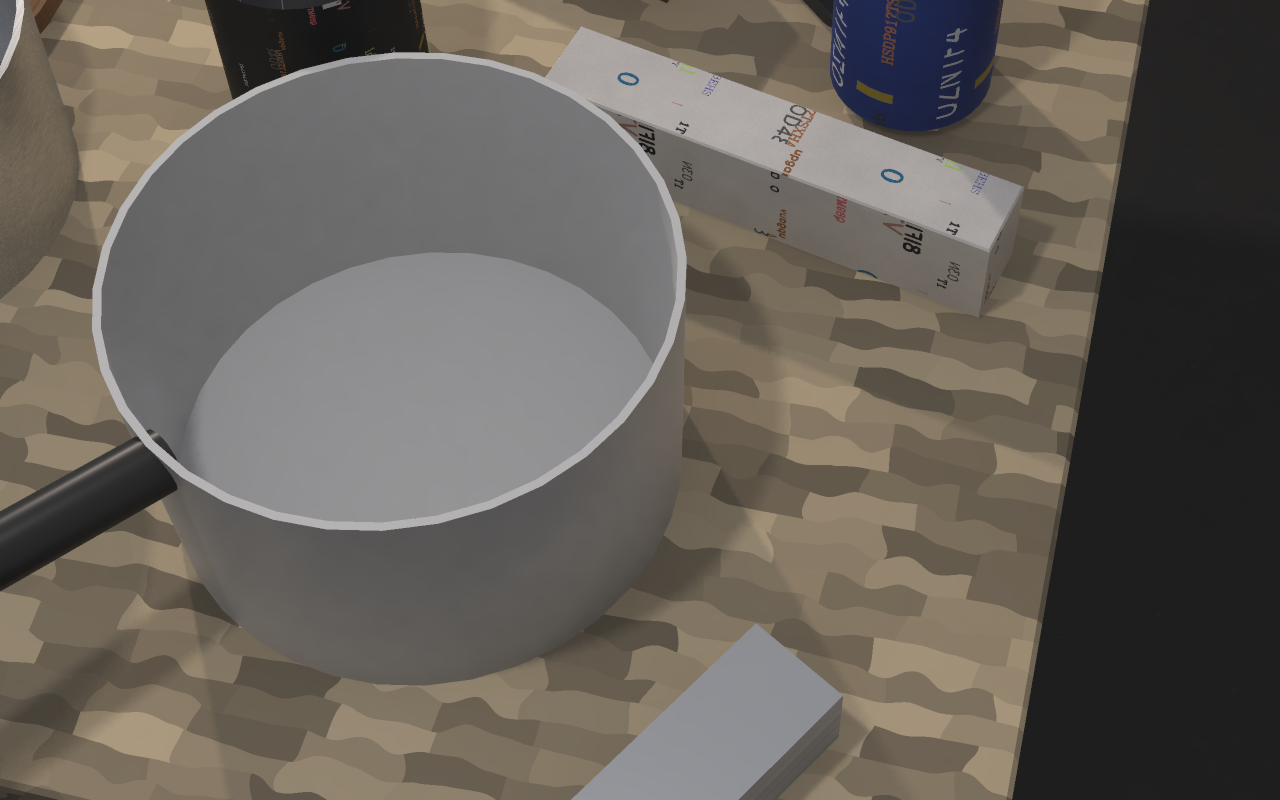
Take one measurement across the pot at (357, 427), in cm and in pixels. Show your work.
Actual span ≈ 22.5 cm
Edges: (298, 662), (452, 54)
Apparent span = √((452 − 298)² + (662 − 54)²) = 627 px
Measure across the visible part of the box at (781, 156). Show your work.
Actual span ≈ 5.4 cm
Edges: (753, 231), (801, 106)
Apparent span = √((801 − 753)² + (231 − 106)²) = 134 px
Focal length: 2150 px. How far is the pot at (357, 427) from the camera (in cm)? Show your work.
Distance = focal length × actual span ÷ apparent span = 2150 × 22.5 ÷ 627 = 77.2 cm
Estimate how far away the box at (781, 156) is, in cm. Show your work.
Distance = focal length × actual span ÷ apparent span = 2150 × 5.4 ÷ 134 = 86.6 cm
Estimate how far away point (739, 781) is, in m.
0.71
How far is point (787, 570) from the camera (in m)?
0.79
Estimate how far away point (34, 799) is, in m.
0.76
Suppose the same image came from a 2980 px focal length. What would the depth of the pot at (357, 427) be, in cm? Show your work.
Distance = focal length × actual span ÷ apparent span = 2980 × 22.5 ÷ 627 = 106.9 cm
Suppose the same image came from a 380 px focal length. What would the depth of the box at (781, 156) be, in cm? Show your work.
Distance = focal length × actual span ÷ apparent span = 380 × 5.4 ÷ 134 = 15.3 cm
